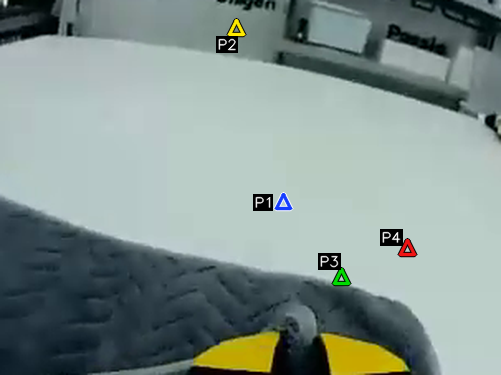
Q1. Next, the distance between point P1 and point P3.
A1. It comes to 9.6 cm.

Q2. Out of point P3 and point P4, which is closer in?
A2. Point P3 is nearer.

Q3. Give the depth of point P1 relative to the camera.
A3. Depth: 30.3 cm.

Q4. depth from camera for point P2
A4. 242.0 cm.

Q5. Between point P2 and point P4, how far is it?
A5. Close to 249.9 cm.

